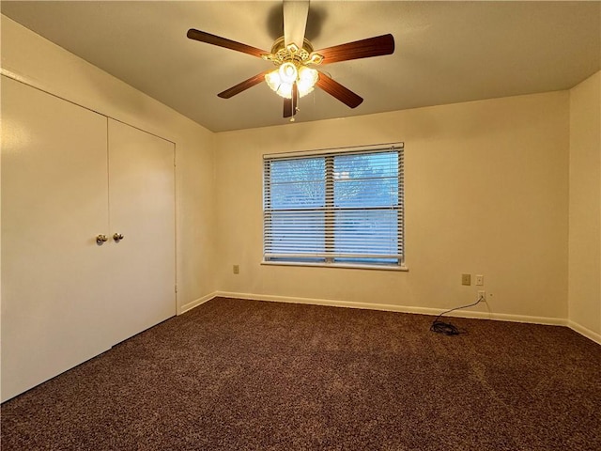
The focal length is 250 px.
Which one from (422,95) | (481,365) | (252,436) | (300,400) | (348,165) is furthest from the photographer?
(348,165)

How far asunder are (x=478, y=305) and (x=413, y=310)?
25.6 inches

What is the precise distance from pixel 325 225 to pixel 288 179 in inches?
31.0

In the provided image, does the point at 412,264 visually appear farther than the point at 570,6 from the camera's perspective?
Yes

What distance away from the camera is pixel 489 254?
2600 millimetres

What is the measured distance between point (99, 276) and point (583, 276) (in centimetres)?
422

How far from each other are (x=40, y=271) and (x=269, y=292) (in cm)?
221

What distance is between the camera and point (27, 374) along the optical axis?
5.12ft

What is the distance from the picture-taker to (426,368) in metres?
1.75

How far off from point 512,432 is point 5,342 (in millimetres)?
2843

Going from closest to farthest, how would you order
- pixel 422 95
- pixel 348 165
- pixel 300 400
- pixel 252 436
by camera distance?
pixel 252 436 → pixel 300 400 → pixel 422 95 → pixel 348 165

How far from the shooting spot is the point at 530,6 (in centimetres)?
142

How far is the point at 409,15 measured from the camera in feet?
4.90

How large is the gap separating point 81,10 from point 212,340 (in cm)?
248

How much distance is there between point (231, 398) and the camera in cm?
147

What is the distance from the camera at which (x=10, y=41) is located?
1502 millimetres

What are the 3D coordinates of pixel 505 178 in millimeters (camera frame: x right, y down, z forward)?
(2119, -490, 2539)

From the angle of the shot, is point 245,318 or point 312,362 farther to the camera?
point 245,318

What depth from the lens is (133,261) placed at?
2.29m

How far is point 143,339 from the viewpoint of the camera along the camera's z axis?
2225mm

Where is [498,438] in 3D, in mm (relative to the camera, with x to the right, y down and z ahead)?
(959, 1032, 1193)

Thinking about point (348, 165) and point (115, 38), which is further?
point (348, 165)

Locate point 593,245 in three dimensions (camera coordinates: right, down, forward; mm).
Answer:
(2550, 175, 2137)
